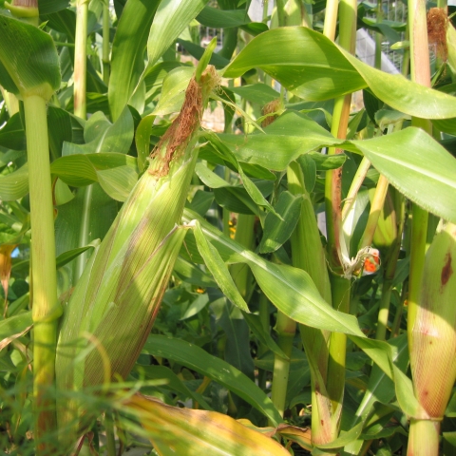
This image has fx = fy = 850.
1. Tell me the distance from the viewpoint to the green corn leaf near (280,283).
approx. 60 cm
